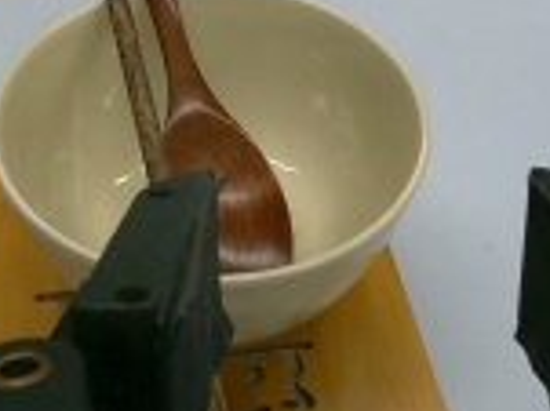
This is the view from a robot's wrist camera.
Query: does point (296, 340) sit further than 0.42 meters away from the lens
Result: no
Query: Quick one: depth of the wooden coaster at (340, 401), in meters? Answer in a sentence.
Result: The z-distance from the camera to the wooden coaster at (340, 401) is 0.237 meters.
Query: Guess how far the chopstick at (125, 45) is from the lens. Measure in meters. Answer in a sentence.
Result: From the lens, the chopstick at (125, 45) is about 0.228 meters away.
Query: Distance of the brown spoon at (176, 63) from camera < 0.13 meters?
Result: no
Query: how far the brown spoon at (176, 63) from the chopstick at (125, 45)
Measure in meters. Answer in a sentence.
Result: The actual distance between the brown spoon at (176, 63) and the chopstick at (125, 45) is close to 0.023 meters.
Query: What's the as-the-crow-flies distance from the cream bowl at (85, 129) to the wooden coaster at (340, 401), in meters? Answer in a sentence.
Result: The segment joining the cream bowl at (85, 129) and the wooden coaster at (340, 401) has a length of 0.118 meters.
